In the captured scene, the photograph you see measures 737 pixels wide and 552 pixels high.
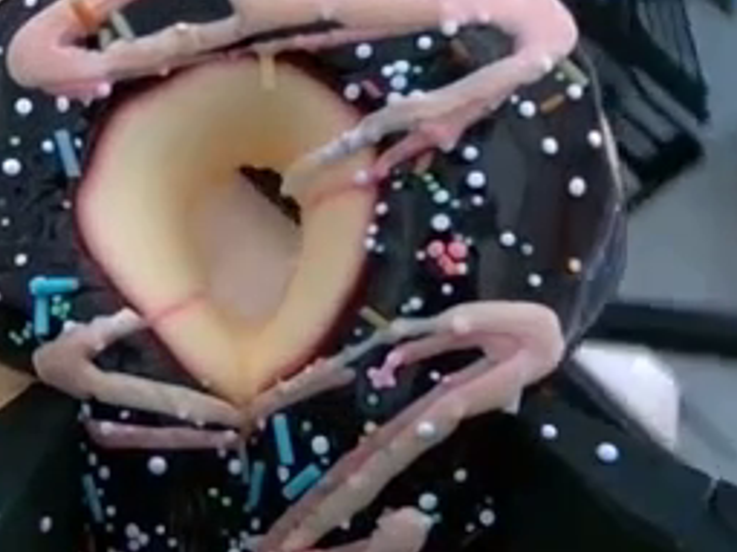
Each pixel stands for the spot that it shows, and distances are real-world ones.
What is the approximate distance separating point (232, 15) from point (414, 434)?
44mm

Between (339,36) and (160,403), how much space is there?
40mm

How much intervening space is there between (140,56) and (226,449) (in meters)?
0.040

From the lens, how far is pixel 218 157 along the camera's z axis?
96 mm

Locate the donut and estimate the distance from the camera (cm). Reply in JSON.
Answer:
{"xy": [270, 252], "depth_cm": 9.8}

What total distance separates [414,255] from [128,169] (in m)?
0.030

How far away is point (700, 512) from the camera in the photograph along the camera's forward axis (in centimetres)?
7.5

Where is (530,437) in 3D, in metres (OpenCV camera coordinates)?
(0.014, 0.015, 0.090)

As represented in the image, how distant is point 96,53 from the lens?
92 millimetres

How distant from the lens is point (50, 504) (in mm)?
82

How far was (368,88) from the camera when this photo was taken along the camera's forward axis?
9.2cm

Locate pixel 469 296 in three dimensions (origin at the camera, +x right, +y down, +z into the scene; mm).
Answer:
(9, 2, 89)

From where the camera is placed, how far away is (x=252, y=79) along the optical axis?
0.093 m

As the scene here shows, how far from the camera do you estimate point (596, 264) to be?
0.093 m

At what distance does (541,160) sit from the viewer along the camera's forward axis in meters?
0.092

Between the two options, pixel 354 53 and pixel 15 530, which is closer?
pixel 15 530
